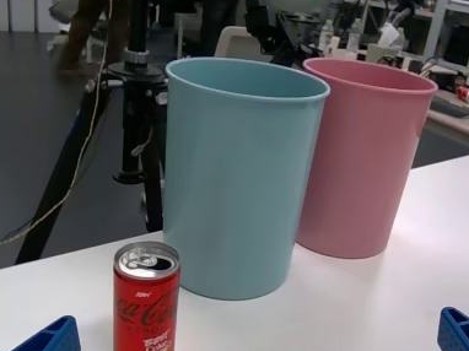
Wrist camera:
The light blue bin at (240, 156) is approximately 14.3 centimeters in width.
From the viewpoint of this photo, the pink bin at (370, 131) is 53.7 centimeters away.
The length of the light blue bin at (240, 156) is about 26.5 centimeters.
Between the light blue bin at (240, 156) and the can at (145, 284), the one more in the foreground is the can.
